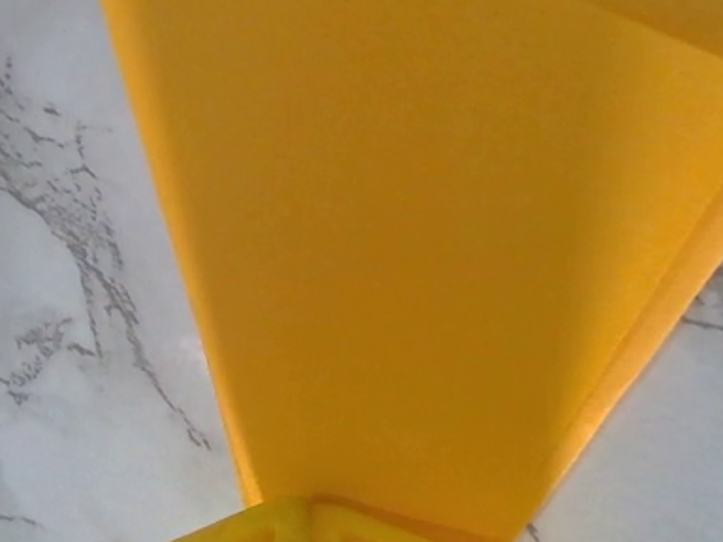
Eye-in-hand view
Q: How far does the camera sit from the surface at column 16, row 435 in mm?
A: It's roughly 113 millimeters from the lens.
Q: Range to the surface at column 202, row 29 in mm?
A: Close to 88 millimeters.
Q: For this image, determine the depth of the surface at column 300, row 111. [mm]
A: The camera is 84 millimeters from the surface at column 300, row 111.
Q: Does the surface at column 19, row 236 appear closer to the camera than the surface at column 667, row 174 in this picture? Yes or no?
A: No.
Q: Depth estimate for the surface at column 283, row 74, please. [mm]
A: I'd estimate 84 millimeters.
